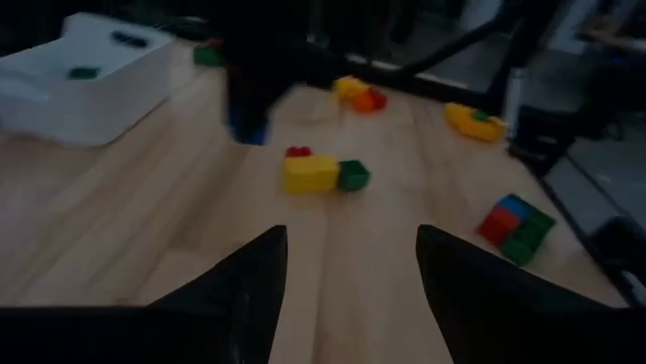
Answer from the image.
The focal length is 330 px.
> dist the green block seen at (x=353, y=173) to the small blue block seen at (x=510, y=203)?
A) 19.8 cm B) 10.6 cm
A)
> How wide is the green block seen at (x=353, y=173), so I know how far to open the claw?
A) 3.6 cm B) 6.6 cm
A)
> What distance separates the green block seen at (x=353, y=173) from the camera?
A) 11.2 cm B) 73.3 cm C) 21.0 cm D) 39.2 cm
D)
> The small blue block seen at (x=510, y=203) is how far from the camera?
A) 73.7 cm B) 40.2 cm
B)
